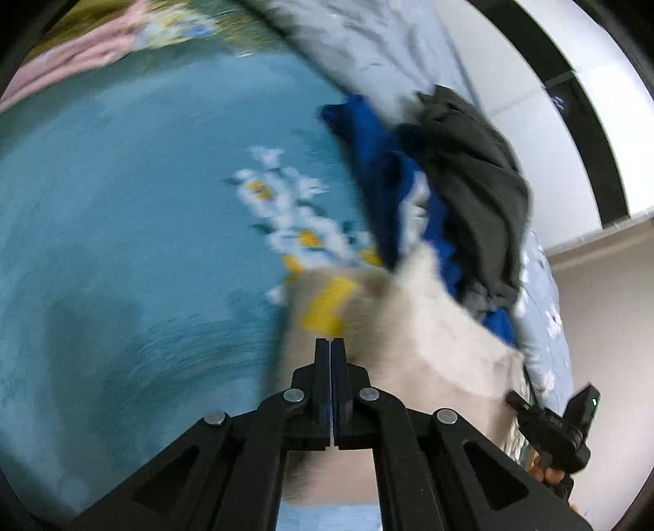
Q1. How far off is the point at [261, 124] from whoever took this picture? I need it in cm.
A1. 22.2 centimeters.

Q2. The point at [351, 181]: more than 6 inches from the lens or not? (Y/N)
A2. Y.

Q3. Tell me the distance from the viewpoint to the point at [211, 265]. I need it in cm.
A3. 16.6 centimeters.

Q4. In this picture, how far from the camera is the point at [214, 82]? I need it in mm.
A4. 201 millimeters.

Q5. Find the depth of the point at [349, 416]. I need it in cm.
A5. 6.9 centimeters.

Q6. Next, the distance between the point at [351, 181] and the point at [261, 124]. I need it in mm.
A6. 118 millimeters.

